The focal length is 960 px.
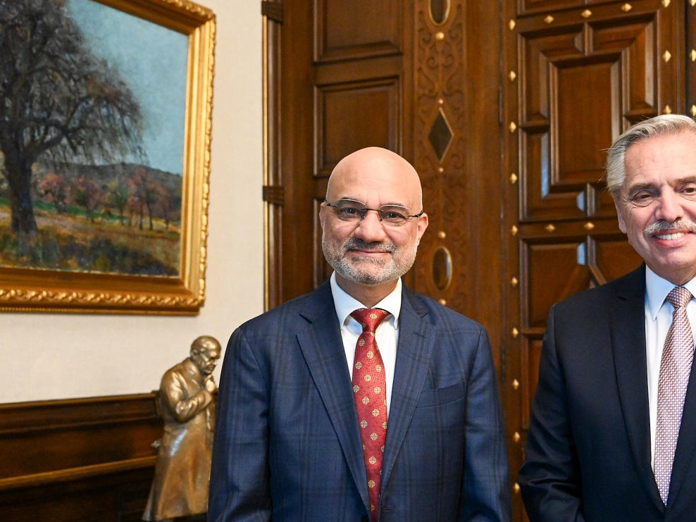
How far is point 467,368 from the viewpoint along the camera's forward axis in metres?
1.99

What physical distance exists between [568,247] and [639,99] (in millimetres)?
660

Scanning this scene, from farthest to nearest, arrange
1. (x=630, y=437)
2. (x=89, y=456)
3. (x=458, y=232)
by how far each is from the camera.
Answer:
(x=458, y=232) > (x=89, y=456) > (x=630, y=437)

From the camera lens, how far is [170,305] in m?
3.90

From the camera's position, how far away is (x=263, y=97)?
4537mm

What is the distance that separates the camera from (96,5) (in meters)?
3.66

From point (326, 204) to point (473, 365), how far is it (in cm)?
45

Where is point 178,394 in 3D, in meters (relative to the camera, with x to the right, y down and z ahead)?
(-0.55, 0.44, 3.28)

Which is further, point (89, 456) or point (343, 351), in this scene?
point (89, 456)

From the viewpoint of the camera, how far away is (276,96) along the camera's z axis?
4.57 m

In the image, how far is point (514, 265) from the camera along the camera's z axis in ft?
13.3

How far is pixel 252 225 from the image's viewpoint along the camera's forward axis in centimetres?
445

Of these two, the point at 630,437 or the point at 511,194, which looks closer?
the point at 630,437

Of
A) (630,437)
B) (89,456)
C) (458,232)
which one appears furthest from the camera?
(458,232)

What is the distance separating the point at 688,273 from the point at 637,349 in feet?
0.62

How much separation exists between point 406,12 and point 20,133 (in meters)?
1.82

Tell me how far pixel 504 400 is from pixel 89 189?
1.80 metres

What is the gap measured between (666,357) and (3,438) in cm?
222

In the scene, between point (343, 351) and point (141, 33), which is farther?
point (141, 33)

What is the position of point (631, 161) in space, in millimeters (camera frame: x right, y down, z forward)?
(589, -209, 1962)

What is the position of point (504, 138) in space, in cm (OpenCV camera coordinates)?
(67, -53, 411)

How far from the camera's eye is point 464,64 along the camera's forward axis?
166 inches

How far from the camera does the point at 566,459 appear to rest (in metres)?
1.99
